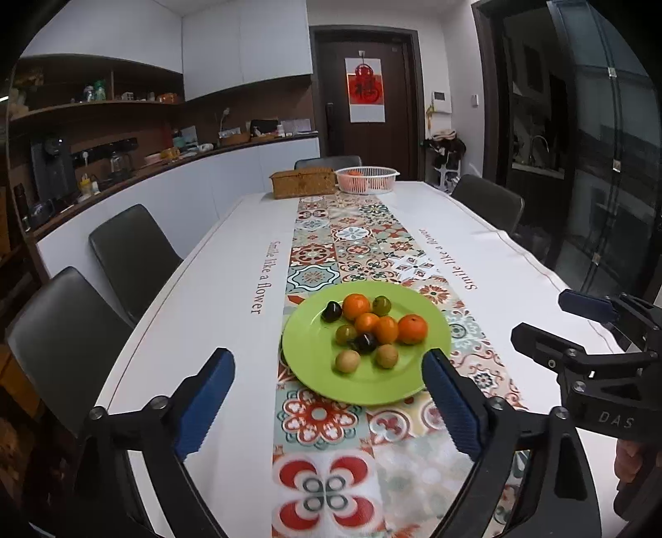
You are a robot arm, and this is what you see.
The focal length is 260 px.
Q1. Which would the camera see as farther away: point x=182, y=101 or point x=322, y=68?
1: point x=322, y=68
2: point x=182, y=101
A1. 1

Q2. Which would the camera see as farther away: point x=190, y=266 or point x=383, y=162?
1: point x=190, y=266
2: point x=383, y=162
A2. 2

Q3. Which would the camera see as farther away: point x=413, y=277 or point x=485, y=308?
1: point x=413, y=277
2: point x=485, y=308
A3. 1

